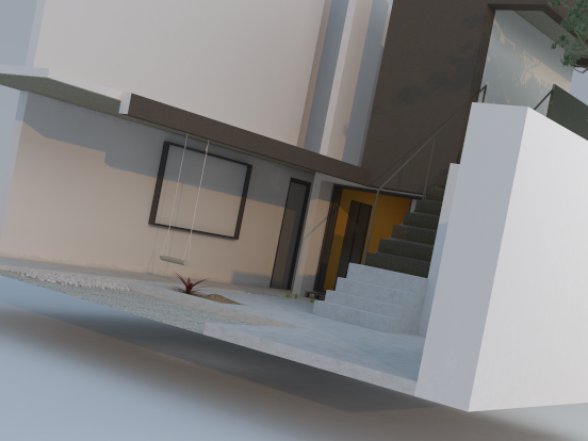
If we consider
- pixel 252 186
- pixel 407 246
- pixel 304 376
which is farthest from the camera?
pixel 252 186

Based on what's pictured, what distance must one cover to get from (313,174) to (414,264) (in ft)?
17.8

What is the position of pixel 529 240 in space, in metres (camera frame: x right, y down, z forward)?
(1.89, 0.16, 7.42)

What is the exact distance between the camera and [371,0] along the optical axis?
16706mm

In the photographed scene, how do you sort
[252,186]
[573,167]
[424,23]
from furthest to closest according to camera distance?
[252,186] → [424,23] → [573,167]

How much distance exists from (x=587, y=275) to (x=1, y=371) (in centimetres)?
540

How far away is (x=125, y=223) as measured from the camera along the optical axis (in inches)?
558

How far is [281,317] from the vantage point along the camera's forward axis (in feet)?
35.1

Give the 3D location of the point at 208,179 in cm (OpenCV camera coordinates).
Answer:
(-137, -66, 1536)

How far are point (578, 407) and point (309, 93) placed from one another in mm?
7728

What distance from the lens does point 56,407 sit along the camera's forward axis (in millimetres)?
7587

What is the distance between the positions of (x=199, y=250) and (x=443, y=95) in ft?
15.2

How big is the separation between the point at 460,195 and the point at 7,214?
7328mm

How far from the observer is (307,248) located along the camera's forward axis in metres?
16.3

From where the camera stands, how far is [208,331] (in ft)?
28.7

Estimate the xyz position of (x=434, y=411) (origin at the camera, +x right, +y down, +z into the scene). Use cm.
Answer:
(163, 222, 1077)

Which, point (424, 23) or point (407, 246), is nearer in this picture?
point (407, 246)

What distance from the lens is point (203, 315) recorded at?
10.4m

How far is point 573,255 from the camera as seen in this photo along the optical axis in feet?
26.8

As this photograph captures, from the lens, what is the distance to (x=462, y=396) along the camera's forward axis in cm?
706

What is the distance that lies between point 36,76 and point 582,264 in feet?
20.7

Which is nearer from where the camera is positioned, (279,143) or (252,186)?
(279,143)

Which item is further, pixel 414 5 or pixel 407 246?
pixel 414 5
